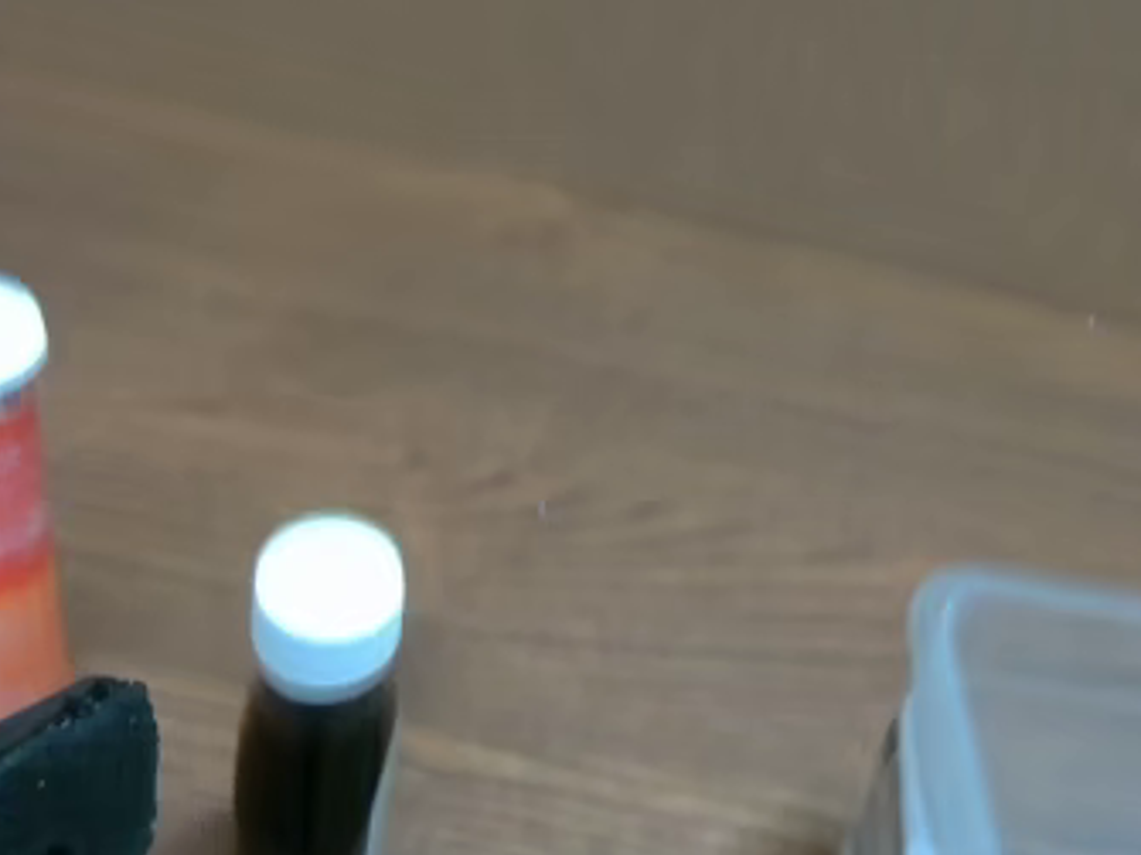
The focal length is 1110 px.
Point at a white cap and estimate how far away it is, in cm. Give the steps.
Pixel: (328, 604)
Edge pixels: (328, 516), (328, 700)
Span in the image = 700 - 516 = 184 px
Physical span ≈ 3.9 cm
Depth = focal length × physical span / span in the image = 1110 × 3.9 / 184 = 23.5 cm
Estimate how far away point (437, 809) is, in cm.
30.9
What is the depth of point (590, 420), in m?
0.469
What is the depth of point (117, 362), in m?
0.431
